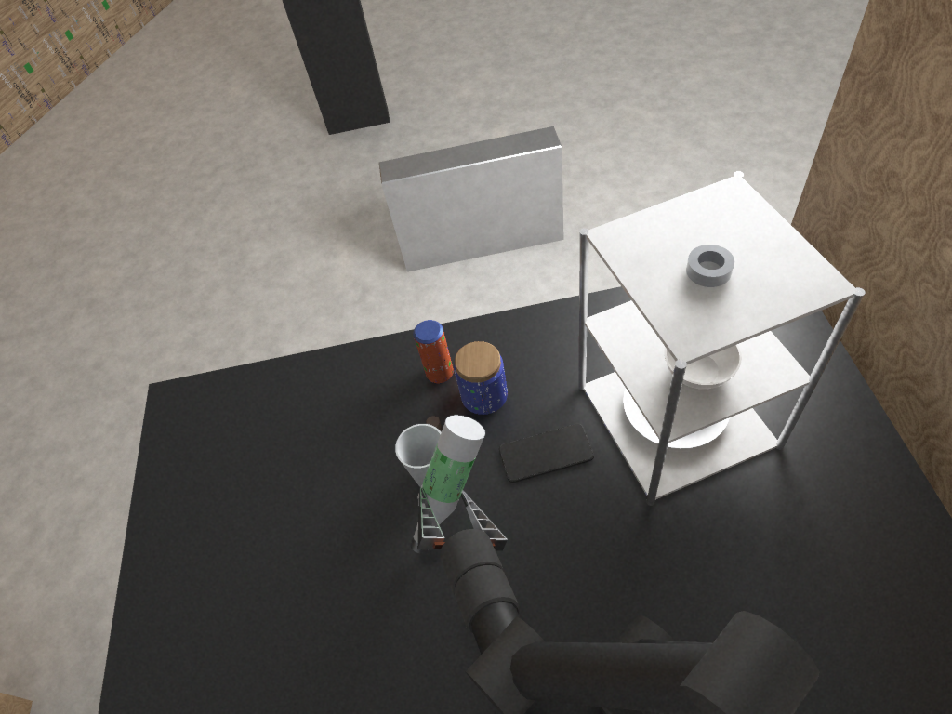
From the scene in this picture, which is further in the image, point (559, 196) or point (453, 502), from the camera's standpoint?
point (559, 196)

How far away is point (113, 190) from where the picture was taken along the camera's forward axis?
3.21 m

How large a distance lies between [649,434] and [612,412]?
0.265ft

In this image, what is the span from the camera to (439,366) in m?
1.23

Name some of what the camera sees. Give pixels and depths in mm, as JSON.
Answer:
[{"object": "bottle", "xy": [450, 468], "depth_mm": 961}, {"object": "cup", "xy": [417, 449], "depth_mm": 1138}]

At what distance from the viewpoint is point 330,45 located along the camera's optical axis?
2909mm

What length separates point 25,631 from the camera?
198.4cm

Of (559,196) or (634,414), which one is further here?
(559,196)

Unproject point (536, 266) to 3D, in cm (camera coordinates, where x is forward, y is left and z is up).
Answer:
(259.2, -23.5, 35.0)

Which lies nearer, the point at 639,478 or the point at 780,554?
the point at 780,554

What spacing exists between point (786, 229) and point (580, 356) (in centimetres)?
38.8

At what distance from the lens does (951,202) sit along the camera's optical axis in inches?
34.87

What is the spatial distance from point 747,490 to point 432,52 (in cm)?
317.6

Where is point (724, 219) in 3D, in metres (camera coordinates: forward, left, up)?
(0.897, -0.332, 0.183)

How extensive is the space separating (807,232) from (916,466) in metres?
0.46

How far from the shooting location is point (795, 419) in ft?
3.39

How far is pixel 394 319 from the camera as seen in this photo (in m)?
2.52

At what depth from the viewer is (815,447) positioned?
3.633ft
